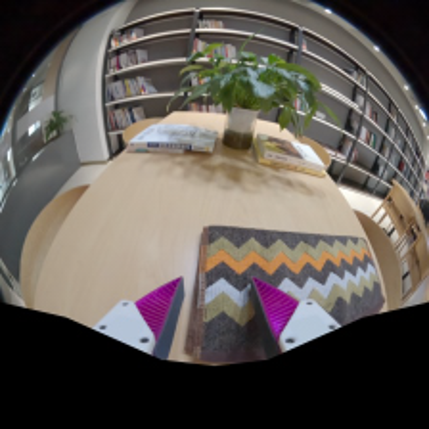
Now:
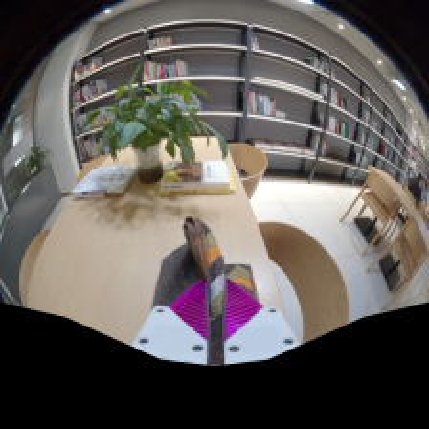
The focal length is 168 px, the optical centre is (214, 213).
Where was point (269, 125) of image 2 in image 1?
hidden
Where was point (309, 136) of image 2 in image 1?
[341, 141]
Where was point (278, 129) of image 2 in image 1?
[317, 128]
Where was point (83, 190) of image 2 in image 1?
[150, 141]
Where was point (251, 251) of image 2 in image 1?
[357, 230]
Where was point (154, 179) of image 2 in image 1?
[243, 146]
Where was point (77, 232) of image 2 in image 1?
[151, 188]
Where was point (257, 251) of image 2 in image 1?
[360, 230]
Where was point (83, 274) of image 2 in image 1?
[183, 249]
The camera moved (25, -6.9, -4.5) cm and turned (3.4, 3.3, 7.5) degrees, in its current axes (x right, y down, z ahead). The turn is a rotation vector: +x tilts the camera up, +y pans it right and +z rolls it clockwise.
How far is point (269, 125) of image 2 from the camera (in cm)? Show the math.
Match in image 1: hidden, so can't triangulate
Depth by eye: about 186.5 cm
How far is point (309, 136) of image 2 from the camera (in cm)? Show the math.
Match in image 1: (341, 141)
Lens distortion: too large to triangulate
Depth by eye: about 196.3 cm
